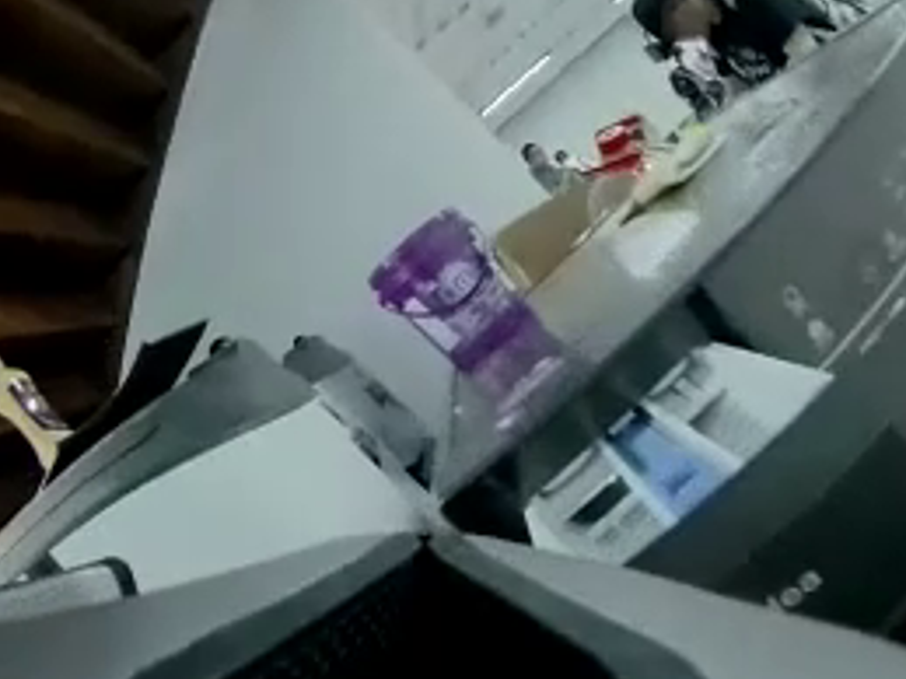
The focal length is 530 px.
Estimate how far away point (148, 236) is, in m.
1.701
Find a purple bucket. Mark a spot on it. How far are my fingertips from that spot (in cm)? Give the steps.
Where the fingertips would meet: pixel (394, 529), depth: about 10.7 cm
Purple bucket: pixel (439, 274), depth: about 66.6 cm
Forward = object depth - fingertip depth = 66.6 - 10.7 = 55.9 cm
Right of the fingertips: about 2.2 cm
Down from the fingertips: about -6.0 cm
Distance = sqrt(forward^2 + right^2 + down^2) = sqrt(55.9^2 + 2.2^2 + (-6.0)^2) = 56.3 cm
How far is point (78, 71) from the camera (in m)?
1.297
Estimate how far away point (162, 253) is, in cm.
170.5
